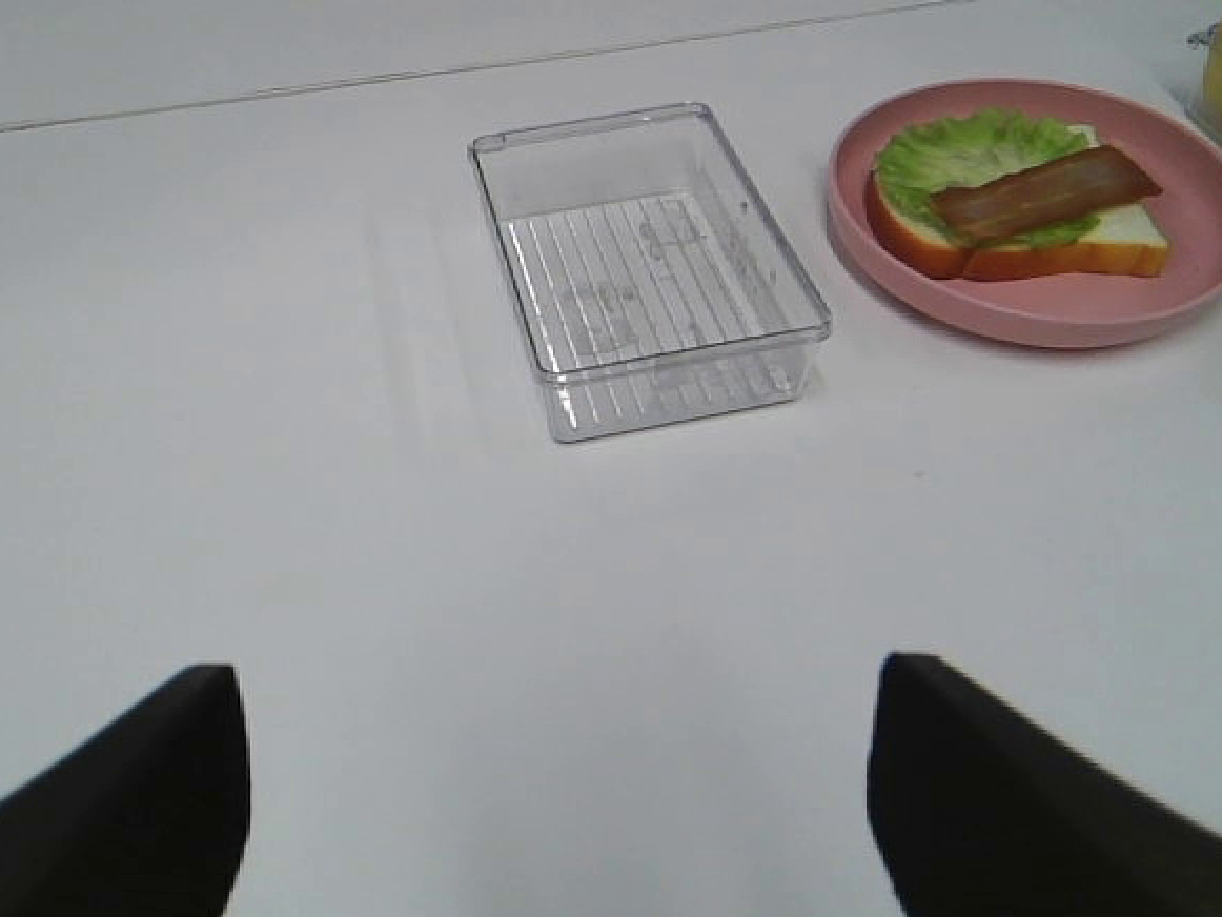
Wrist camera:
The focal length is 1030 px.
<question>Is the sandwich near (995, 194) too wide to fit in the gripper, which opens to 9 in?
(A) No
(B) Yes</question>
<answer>A</answer>
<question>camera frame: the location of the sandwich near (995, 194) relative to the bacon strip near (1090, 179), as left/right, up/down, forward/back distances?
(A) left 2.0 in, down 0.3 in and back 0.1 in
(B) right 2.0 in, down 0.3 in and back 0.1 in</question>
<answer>A</answer>
